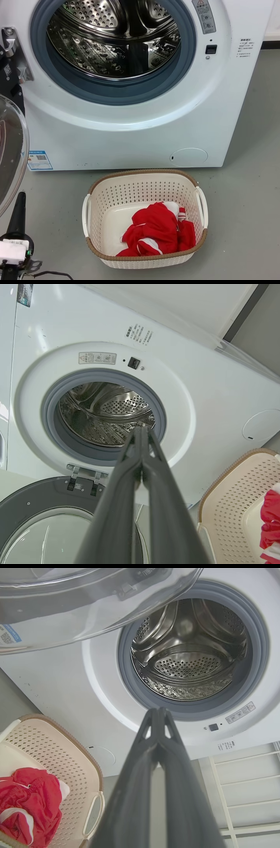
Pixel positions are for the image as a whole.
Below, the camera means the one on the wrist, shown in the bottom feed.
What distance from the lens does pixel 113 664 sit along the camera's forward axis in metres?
0.484

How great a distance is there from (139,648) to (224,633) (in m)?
0.357

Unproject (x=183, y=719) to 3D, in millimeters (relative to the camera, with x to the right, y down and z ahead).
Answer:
(121, 32, 540)

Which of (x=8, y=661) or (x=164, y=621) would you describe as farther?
(x=164, y=621)

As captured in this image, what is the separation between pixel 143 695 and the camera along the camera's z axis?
52.4 cm

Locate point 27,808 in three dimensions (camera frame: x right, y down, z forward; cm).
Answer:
(-23.2, 20.8, 42.3)

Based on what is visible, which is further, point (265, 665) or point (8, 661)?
point (8, 661)

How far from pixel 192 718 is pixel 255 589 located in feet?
1.091

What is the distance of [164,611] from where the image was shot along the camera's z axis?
720 mm

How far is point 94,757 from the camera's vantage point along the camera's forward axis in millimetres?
686

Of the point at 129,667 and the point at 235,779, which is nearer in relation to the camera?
the point at 129,667

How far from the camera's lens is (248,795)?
191.2 cm

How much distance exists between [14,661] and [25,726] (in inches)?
6.82

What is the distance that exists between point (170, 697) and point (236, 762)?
1796mm

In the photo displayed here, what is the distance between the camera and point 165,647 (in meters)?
0.813

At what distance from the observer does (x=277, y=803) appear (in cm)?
177.4

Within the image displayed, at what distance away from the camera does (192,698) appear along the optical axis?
55.8cm
